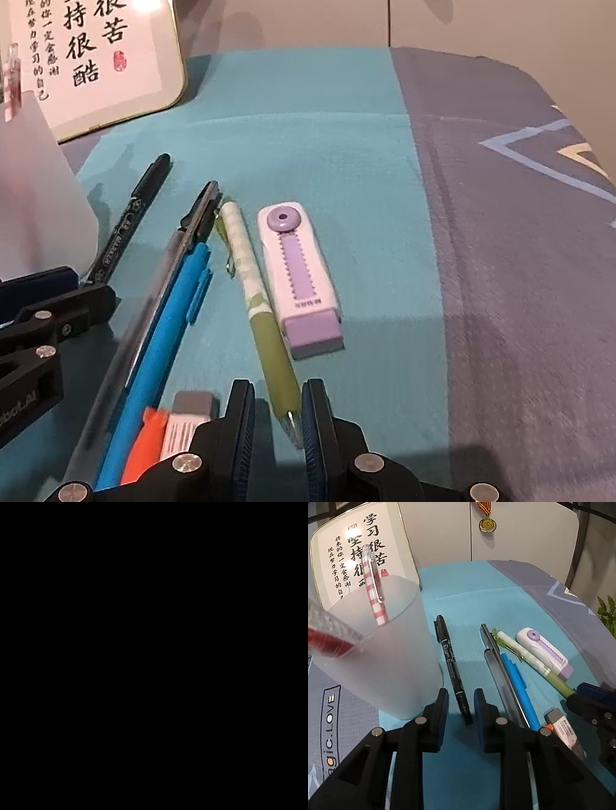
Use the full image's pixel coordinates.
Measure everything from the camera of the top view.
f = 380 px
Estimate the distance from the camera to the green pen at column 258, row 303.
I'd say 152 mm.
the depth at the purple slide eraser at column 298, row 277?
About 151 mm.
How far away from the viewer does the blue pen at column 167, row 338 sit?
Somewhere near 144 mm.
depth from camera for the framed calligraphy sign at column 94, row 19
Depth: 262 mm.
